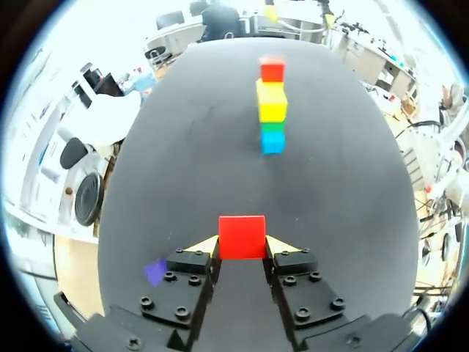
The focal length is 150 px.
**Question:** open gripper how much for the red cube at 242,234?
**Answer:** The true width of the red cube at 242,234 is 0.032 m.

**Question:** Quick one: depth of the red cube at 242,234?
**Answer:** The red cube at 242,234 sits 0.100 m from the camera.

